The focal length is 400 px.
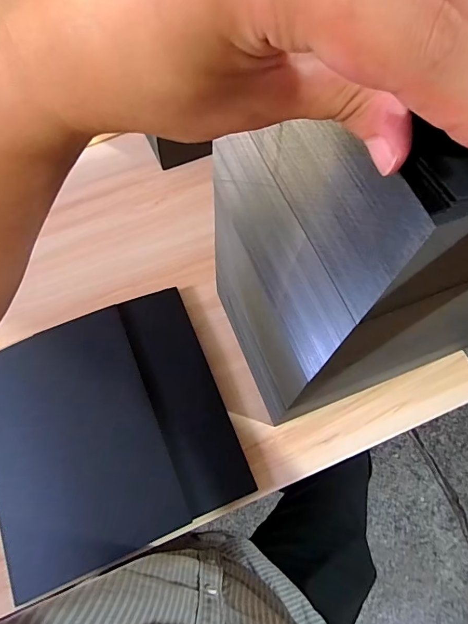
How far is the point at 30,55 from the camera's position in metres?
0.113

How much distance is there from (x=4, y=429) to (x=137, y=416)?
0.171 metres

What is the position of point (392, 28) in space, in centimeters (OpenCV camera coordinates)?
(3.1, -5.6, 8.0)

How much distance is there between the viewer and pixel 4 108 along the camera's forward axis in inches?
4.88

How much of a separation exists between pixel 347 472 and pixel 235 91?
0.712m

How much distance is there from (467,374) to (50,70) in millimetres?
579

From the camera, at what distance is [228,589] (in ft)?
1.386

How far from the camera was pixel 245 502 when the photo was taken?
0.471 m

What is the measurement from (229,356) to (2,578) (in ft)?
1.189

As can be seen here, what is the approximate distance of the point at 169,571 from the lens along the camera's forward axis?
0.398 metres

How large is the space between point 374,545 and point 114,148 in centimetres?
119.8

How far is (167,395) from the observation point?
50.8cm

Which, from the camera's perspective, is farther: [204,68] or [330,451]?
[330,451]

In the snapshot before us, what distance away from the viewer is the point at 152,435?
48.8 centimetres

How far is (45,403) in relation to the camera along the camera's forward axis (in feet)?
1.649

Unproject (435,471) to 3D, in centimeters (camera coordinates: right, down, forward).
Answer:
(59.6, 47.3, 120.7)

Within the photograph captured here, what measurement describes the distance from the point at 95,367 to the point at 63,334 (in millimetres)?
67

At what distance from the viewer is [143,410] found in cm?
49.7

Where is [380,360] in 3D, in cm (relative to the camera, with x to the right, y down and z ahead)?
(19.1, 6.3, 52.8)

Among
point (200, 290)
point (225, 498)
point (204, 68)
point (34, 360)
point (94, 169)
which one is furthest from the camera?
point (94, 169)

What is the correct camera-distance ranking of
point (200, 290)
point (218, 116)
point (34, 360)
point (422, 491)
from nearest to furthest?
point (218, 116)
point (34, 360)
point (200, 290)
point (422, 491)

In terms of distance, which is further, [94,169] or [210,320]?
[94,169]

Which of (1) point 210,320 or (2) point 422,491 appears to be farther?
(2) point 422,491
